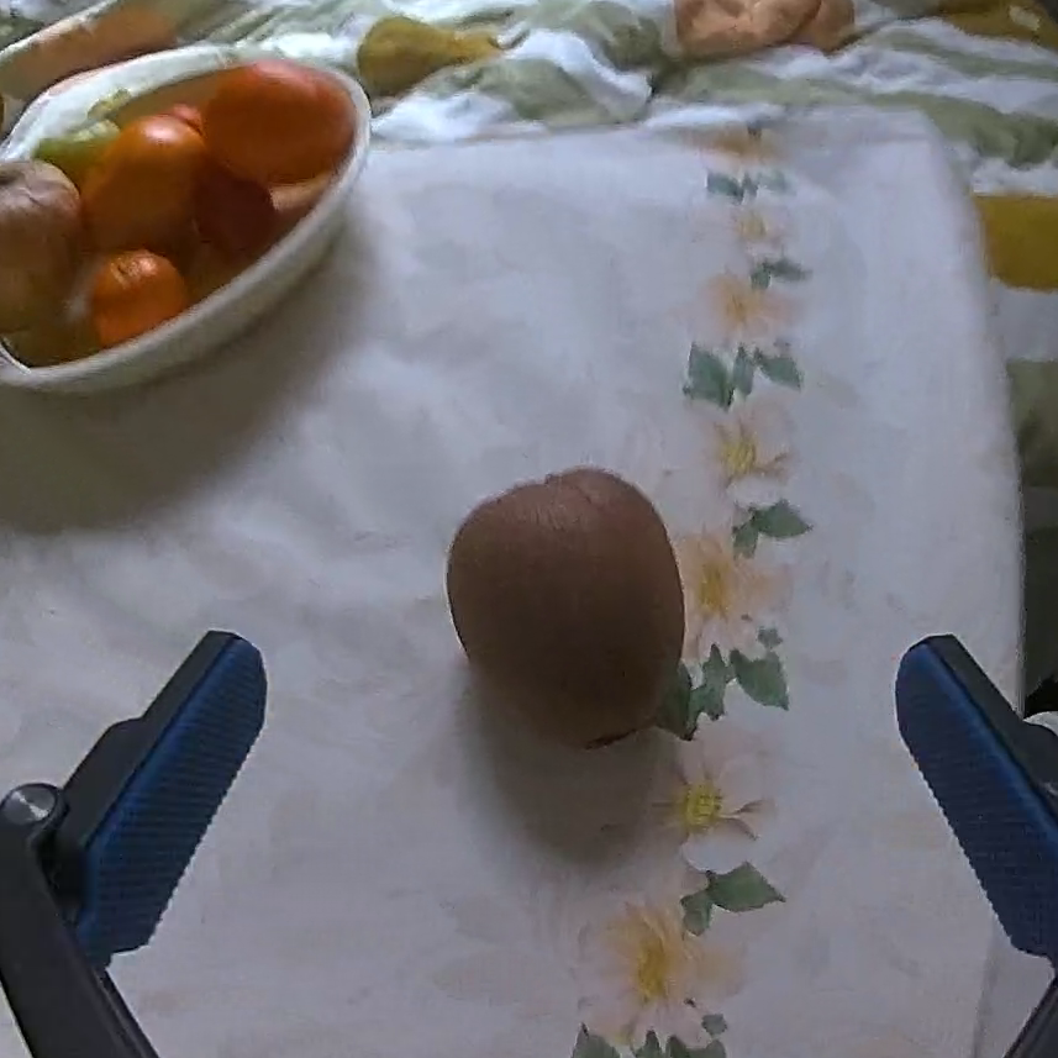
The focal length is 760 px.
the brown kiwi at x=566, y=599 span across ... 5 centimeters
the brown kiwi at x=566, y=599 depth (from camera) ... 16 centimeters
